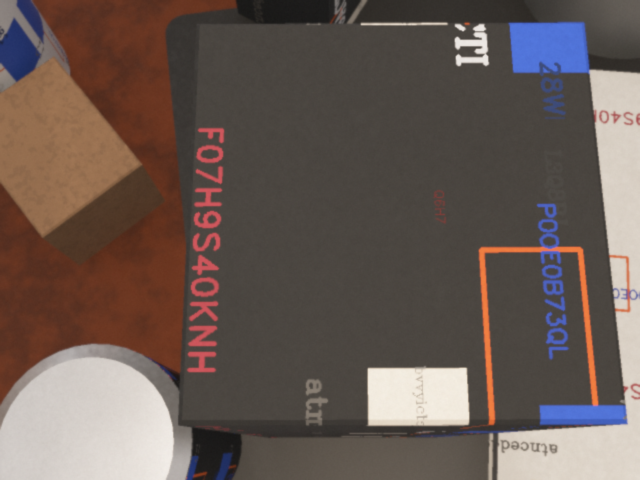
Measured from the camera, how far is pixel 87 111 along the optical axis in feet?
1.012

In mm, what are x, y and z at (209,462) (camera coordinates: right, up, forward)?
(-34, -68, 227)

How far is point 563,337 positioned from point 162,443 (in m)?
0.111

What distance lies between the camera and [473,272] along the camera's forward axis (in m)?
0.125

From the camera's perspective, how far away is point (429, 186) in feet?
0.424

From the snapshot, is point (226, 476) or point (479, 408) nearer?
point (479, 408)

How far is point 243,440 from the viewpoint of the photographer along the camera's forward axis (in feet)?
1.049

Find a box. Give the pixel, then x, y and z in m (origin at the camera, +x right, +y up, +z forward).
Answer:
[69,165], at (-0.101, 0.030, 0.302)

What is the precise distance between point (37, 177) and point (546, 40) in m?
0.226

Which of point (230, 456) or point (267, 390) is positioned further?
point (230, 456)

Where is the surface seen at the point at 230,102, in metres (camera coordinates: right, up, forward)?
(-0.016, 0.025, 0.134)

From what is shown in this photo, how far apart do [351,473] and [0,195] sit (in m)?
0.205

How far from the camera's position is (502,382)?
0.395 feet

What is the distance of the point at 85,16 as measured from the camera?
0.375m

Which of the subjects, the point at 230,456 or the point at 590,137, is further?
the point at 230,456

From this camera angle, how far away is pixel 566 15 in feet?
1.158

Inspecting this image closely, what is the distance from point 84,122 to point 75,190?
3.0 cm

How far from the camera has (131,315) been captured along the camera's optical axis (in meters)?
0.335
